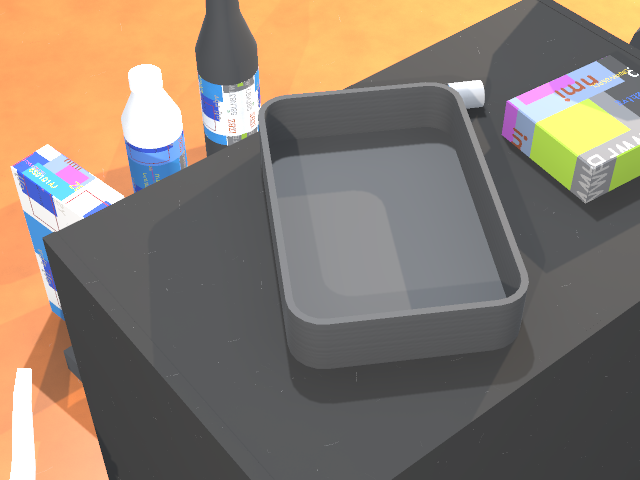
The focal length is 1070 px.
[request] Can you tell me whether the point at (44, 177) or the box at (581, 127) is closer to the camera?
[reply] the box at (581, 127)
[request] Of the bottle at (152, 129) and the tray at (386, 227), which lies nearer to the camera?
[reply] The tray, by the look of it.
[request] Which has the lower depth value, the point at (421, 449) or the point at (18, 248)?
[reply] The point at (421, 449) is closer to the camera.
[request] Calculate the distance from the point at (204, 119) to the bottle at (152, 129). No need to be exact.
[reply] I'd say 106 millimetres.
